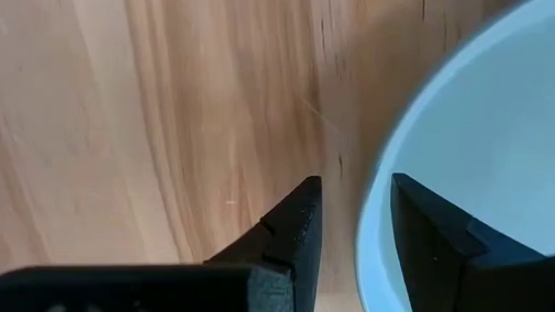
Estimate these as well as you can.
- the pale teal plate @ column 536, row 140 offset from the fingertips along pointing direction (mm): 22
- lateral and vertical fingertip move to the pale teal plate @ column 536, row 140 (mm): right by 65, up by 8
